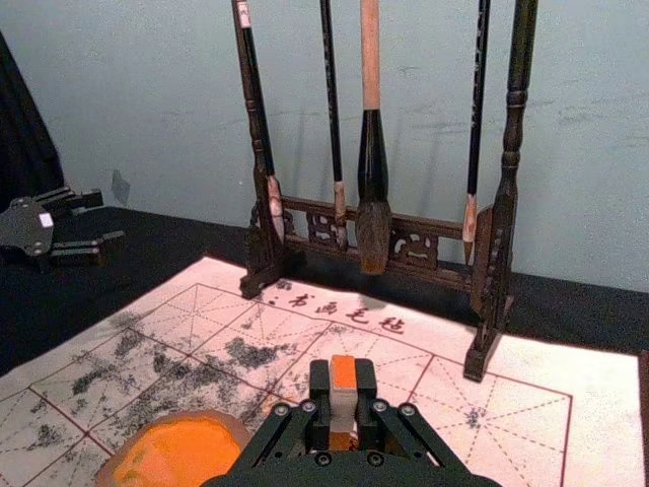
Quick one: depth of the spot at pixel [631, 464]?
0.236 meters.
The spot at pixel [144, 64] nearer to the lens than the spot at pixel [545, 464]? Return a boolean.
False
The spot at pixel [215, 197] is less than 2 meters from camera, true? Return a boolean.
True
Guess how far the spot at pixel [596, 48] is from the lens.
0.334 meters.
